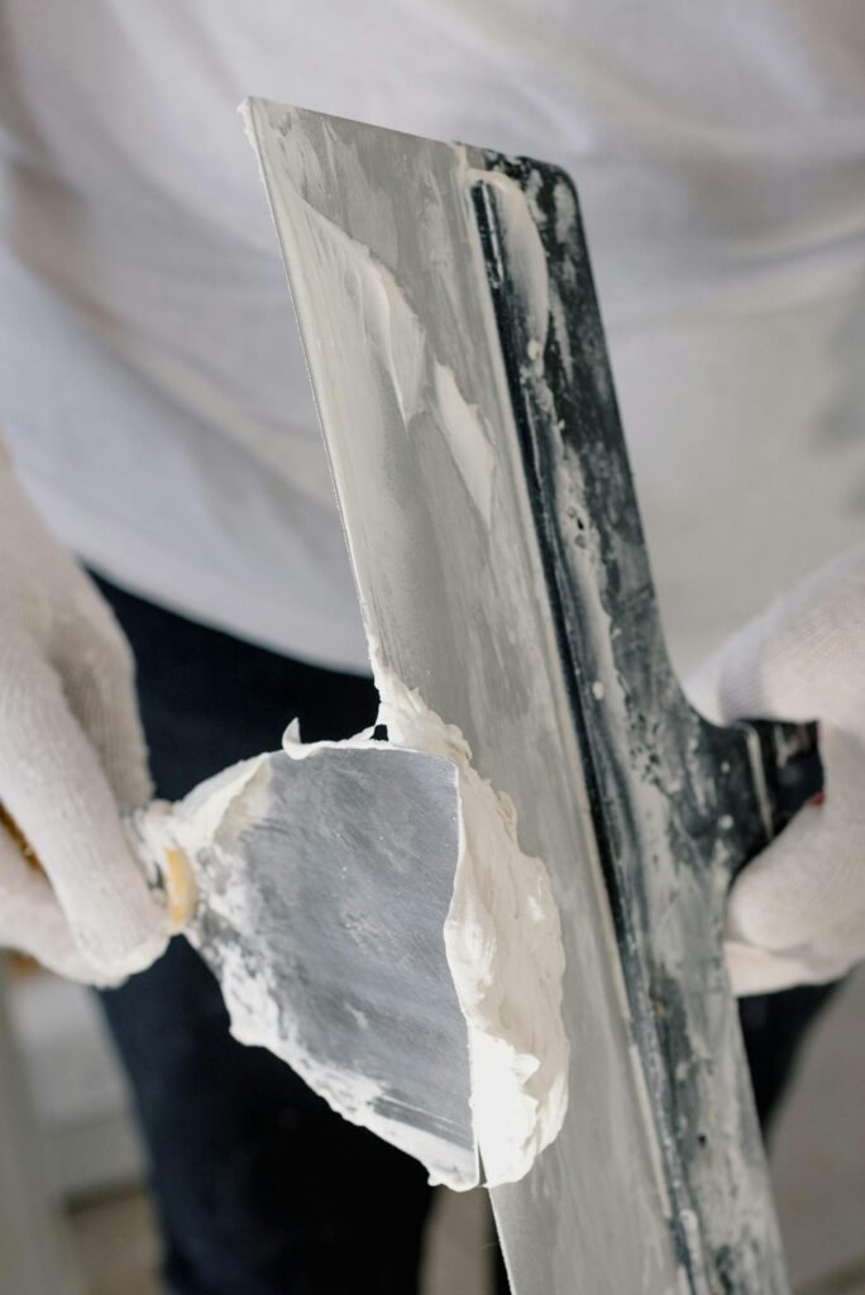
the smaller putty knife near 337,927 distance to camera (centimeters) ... 43
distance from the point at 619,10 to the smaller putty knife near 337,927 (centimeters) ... 21
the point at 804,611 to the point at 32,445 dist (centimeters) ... 23
